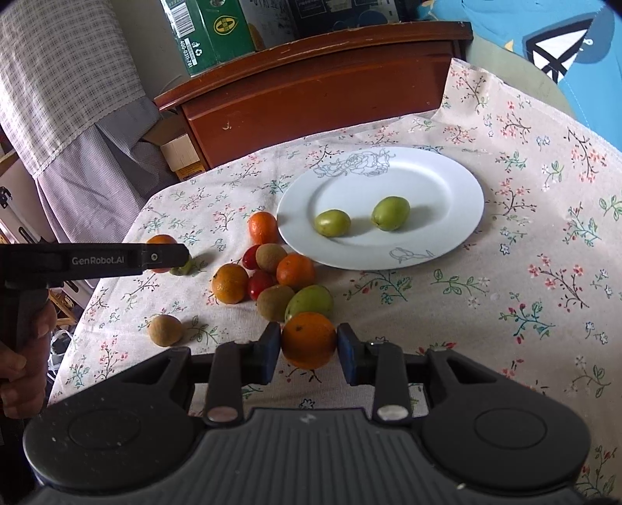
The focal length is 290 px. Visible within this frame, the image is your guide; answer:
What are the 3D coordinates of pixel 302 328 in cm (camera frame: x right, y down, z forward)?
(-0.2, 3.2, 13.5)

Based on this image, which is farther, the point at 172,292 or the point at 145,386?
the point at 172,292

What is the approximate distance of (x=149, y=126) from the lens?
0.583 m

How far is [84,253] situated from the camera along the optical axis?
0.113m

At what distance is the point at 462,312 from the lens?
0.176 metres

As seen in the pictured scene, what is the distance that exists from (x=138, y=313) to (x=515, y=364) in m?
0.338

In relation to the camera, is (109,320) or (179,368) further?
(109,320)

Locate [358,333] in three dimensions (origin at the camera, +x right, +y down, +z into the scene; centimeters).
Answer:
(3.5, 4.9, 19.1)

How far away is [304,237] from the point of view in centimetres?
25.9

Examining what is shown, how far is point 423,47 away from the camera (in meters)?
0.312

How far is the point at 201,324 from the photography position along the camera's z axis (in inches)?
9.27

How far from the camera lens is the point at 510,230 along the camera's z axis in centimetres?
20.6

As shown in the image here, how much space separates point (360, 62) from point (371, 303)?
34.6cm

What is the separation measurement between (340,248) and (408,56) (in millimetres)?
324

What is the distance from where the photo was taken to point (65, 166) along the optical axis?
0.455m

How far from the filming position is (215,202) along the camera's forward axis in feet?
1.287

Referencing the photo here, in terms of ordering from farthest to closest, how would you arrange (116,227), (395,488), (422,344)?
1. (116,227)
2. (422,344)
3. (395,488)

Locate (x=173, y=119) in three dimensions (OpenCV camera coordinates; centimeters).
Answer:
(-38.5, -41.0, 70.4)

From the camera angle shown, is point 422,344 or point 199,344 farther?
point 199,344

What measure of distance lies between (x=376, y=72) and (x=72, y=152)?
2.068 feet

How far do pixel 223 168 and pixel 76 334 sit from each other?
34.3 centimetres

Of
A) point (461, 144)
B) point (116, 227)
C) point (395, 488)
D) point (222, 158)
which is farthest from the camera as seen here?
point (116, 227)

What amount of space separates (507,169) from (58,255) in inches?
15.91
